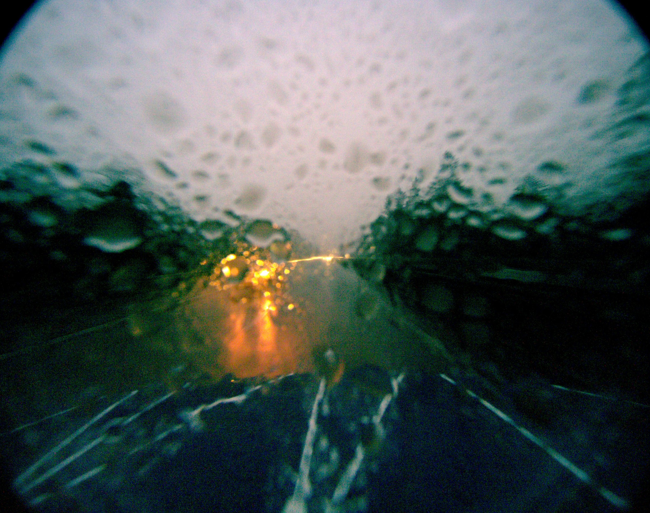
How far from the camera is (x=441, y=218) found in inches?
2212

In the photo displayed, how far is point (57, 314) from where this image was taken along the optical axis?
789 centimetres

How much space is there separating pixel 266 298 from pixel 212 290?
5108 millimetres

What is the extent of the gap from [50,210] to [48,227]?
3493 millimetres

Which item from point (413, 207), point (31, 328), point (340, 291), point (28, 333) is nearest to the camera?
point (28, 333)

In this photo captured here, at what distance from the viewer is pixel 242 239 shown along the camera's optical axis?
35.5 feet

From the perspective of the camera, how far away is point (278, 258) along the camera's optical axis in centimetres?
7057

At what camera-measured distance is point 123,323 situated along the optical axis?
6495 mm

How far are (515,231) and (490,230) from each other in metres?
13.0

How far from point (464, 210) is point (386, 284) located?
51.3 m

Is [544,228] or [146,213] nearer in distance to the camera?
[544,228]

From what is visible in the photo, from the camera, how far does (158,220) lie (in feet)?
113

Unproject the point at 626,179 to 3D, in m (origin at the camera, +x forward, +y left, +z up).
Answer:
(21.50, -28.29, 7.45)

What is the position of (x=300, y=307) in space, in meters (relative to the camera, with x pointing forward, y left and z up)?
(6.55, 0.73, -1.39)

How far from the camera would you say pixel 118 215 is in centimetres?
3316

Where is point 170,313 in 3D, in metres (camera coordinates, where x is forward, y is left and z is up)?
(7.50, 5.13, -1.79)

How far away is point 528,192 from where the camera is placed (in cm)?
6251

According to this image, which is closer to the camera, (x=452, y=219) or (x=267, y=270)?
(x=267, y=270)

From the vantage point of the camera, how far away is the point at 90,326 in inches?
247

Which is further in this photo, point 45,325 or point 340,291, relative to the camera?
point 340,291

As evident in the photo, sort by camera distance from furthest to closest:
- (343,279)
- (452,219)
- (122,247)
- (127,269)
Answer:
(452,219) > (122,247) > (127,269) > (343,279)

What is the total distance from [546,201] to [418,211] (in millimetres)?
49597

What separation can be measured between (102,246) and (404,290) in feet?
110
